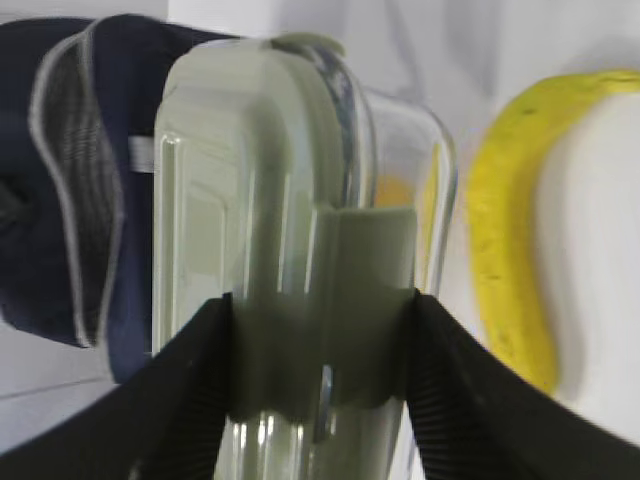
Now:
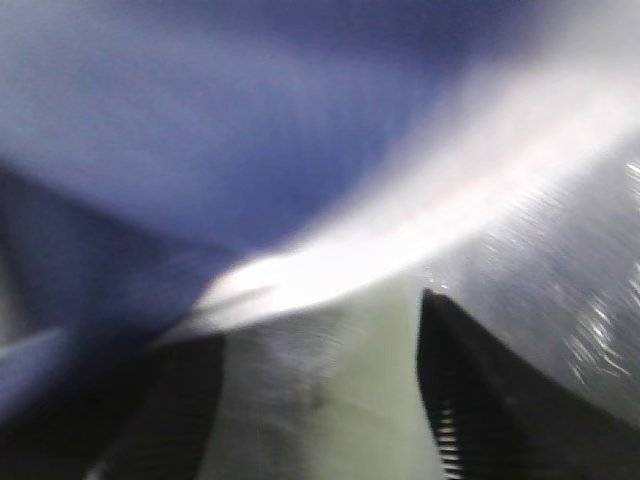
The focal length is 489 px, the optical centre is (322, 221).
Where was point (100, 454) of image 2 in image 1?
on the gripper
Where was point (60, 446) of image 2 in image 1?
on the gripper
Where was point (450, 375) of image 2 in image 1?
on the gripper
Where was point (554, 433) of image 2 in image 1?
on the gripper
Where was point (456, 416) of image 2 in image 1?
on the gripper
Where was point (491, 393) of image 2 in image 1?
on the gripper
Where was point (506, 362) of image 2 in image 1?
on the gripper
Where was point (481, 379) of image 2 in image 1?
on the gripper
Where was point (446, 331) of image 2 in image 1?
on the gripper
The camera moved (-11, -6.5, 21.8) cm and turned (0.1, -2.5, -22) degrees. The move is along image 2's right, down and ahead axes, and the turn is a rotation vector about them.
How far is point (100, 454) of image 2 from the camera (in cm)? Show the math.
In image 1: it moves with the camera, so can't triangulate
Depth ~ 6.1 cm
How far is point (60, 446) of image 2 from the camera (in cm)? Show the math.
In image 1: it moves with the camera, so can't triangulate
Depth ~ 6.3 cm
